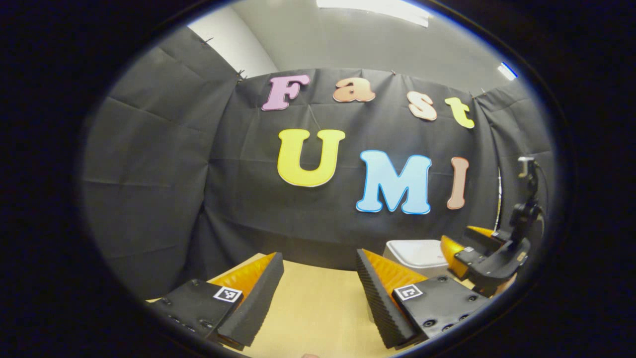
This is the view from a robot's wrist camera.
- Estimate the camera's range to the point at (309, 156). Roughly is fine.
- 0.80 meters
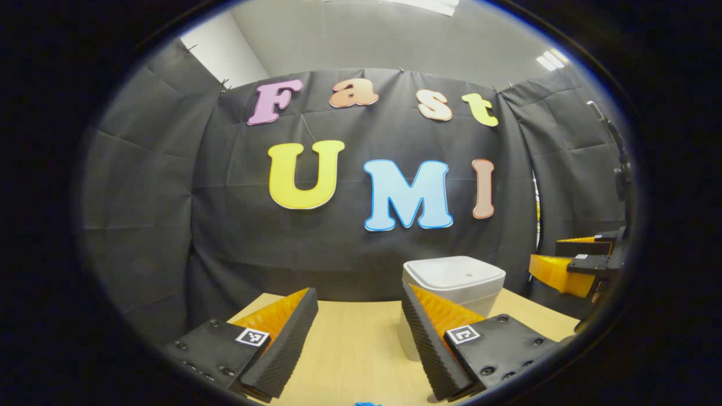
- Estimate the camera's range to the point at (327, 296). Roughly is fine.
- 0.61 meters
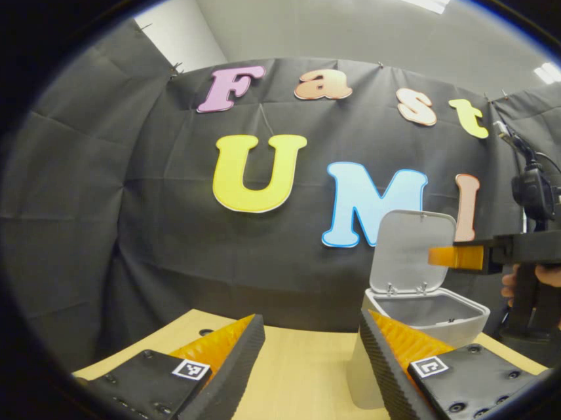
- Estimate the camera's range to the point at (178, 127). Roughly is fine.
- 0.83 meters
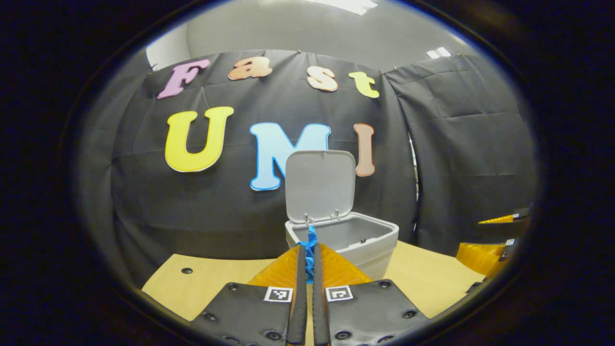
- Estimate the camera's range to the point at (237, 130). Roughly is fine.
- 0.60 meters
